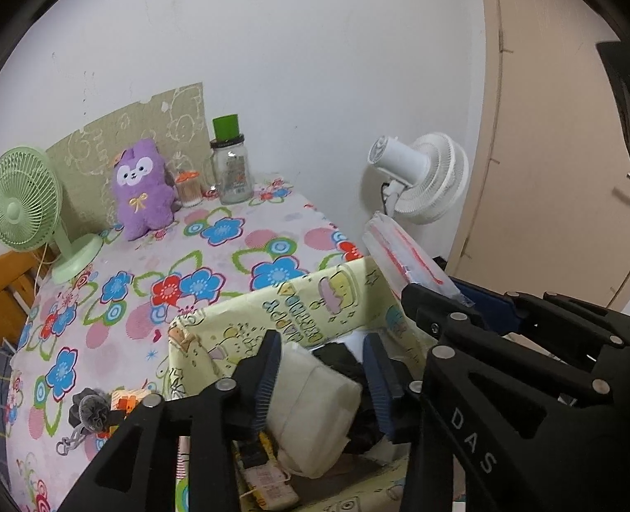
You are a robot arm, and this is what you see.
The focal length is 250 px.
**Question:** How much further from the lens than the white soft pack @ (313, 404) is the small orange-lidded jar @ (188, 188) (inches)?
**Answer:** It's 14.6 inches farther away.

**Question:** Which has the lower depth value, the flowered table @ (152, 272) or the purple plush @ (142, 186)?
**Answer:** The flowered table is nearer the lens.

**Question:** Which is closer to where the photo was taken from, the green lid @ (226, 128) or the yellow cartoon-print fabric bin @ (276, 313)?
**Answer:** The yellow cartoon-print fabric bin is in front.

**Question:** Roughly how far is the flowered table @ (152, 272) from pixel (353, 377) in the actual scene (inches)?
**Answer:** Estimated: 13.7 inches.

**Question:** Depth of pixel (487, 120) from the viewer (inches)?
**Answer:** That's 30.0 inches.

